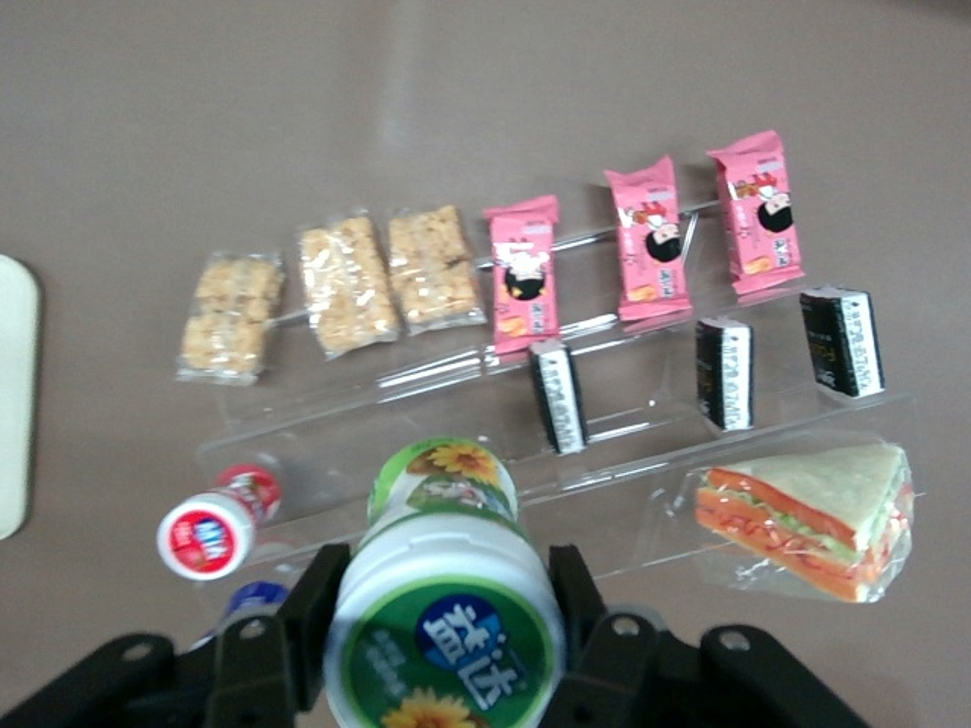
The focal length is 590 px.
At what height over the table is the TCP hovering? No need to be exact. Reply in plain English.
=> I'd estimate 39 centimeters.
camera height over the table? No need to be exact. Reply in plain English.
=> The camera is at 53 centimeters.
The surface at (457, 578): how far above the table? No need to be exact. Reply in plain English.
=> It's 42 centimeters up.
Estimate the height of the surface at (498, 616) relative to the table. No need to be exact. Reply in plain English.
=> Its height is 42 centimeters.
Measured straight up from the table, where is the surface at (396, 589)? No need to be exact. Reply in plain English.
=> It's 42 centimeters up.
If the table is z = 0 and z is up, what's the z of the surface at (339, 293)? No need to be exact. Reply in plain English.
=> Its height is 3 centimeters.
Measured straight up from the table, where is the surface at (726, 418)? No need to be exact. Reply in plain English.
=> Its height is 14 centimeters.
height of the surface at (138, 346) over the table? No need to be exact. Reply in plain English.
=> It's 0 centimeters up.
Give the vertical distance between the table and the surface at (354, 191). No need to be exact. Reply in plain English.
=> Its height is 0 centimeters.
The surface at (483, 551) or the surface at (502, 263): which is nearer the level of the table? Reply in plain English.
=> It's the surface at (502, 263).
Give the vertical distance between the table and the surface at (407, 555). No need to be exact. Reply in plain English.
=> Its height is 41 centimeters.
